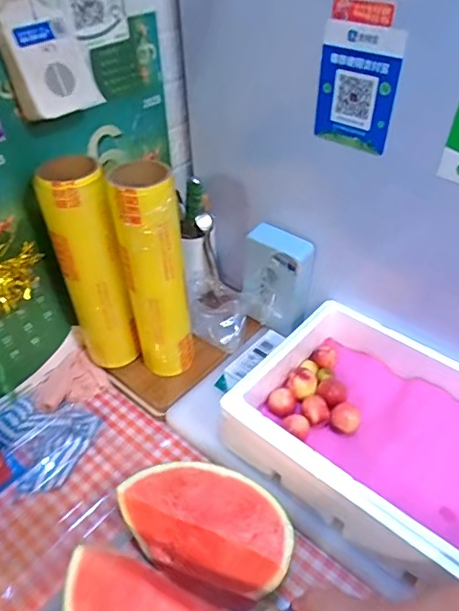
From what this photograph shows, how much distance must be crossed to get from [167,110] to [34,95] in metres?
0.30

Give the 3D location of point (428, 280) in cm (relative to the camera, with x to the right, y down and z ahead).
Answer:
(30.6, -3.8, 73.3)

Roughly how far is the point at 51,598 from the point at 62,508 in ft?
0.38

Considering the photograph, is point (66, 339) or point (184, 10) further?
point (66, 339)

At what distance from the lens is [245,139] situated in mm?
836

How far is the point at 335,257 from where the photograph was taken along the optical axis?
81.7 centimetres

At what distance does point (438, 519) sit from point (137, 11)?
828 millimetres

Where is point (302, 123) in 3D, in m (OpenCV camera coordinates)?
(0.111, -0.277, 0.726)

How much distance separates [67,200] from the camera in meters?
0.64

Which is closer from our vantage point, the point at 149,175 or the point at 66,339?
the point at 149,175

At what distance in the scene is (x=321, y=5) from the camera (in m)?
0.59

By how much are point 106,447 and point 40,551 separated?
0.17 meters

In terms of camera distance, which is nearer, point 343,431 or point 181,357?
point 343,431

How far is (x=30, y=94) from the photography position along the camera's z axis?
1.968ft

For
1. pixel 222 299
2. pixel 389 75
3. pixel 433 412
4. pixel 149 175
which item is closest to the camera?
pixel 389 75

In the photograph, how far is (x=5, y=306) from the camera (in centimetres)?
66.0

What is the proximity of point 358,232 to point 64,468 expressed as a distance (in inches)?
23.30

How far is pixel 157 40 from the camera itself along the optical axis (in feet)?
2.53

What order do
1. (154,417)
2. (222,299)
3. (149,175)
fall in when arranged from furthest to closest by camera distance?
(222,299), (154,417), (149,175)

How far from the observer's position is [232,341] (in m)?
0.88

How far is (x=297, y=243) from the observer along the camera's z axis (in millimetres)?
806

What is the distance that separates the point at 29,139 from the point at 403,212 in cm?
54.0

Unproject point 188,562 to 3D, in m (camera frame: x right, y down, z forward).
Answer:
(-0.051, 0.324, 0.599)
